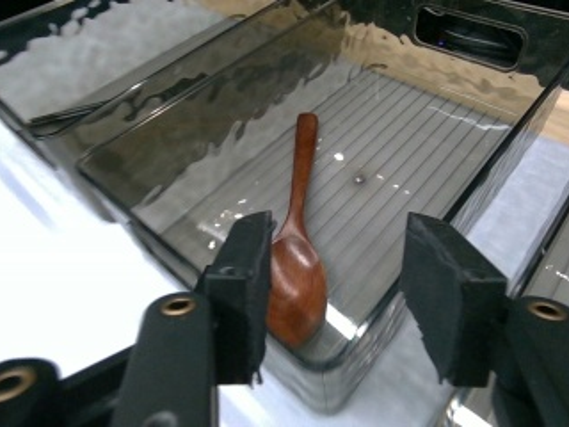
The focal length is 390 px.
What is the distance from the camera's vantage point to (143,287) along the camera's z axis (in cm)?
22.7

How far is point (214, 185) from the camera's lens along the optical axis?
26.7 cm

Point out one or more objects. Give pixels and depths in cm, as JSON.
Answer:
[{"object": "spoon", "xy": [297, 267], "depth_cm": 20.1}, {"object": "bin", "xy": [217, 134], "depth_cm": 24.8}]

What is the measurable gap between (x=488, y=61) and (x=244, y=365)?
0.29 m

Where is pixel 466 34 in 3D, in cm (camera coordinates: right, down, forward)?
(13.1, -12.9, 27.2)

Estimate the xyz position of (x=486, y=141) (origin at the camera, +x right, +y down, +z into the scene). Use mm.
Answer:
(142, -51, 266)

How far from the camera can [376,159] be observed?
269 millimetres

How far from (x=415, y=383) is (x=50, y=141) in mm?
217

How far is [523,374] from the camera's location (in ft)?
0.19

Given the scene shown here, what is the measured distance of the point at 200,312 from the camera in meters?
0.07

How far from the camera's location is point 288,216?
0.23 m

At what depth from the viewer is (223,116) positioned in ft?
0.80

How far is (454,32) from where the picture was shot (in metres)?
0.28

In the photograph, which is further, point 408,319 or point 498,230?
point 498,230

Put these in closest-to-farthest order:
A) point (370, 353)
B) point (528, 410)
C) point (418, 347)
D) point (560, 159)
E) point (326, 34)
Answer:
point (528, 410) < point (370, 353) < point (418, 347) < point (560, 159) < point (326, 34)

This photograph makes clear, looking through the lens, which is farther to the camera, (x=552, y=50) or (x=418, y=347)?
(x=552, y=50)

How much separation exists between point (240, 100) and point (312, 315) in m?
0.14

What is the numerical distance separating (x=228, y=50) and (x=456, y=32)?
165 mm
